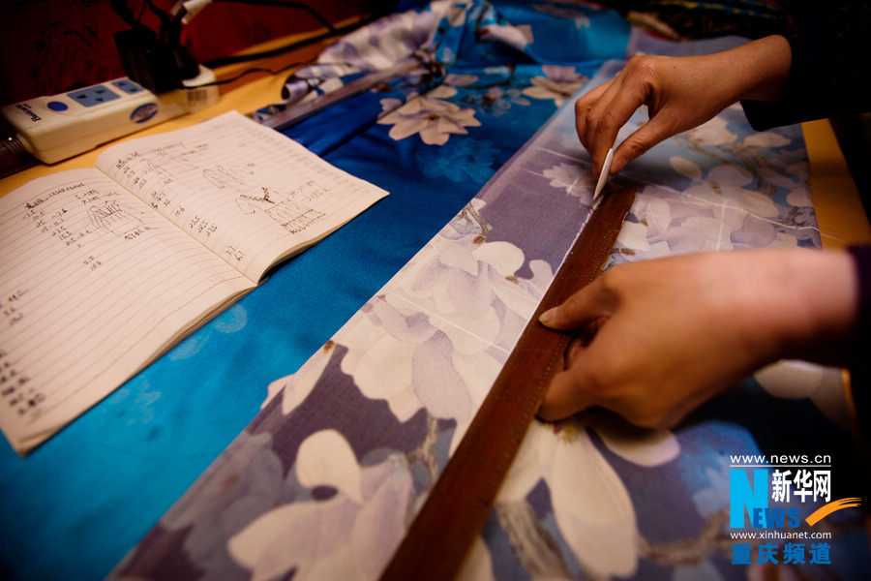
Of the two, the lined notebook page near (239, 187) and the spot at pixel (223, 424), the farther is the lined notebook page near (239, 187).
The depth of the spot at pixel (147, 489) is 17.8cm.
In this image, the depth of the spot at pixel (104, 370) is roughly 19.8cm.
The picture puts the spot at pixel (155, 277) at a depth of 22.6cm.
